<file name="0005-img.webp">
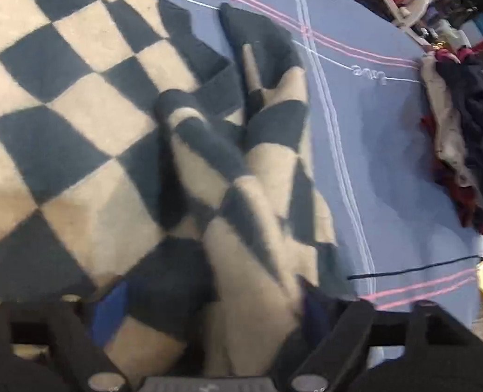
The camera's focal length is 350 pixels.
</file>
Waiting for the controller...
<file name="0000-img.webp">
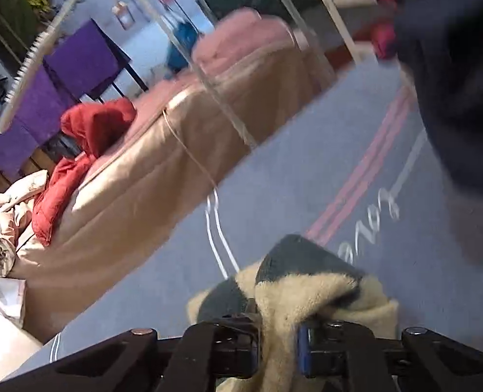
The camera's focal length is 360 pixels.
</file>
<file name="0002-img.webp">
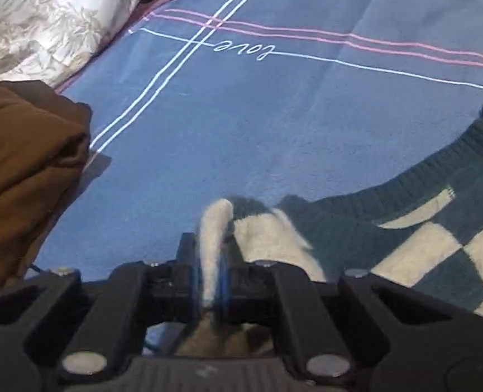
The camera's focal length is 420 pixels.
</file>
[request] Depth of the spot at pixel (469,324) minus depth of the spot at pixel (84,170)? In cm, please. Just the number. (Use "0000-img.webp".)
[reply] -93
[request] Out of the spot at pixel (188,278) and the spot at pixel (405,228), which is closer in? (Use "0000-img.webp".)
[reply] spot at pixel (405,228)
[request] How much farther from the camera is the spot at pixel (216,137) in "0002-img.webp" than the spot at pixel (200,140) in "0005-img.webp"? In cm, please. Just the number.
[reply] 15
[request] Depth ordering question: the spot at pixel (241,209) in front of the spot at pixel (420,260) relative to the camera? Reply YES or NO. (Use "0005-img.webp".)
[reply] YES.
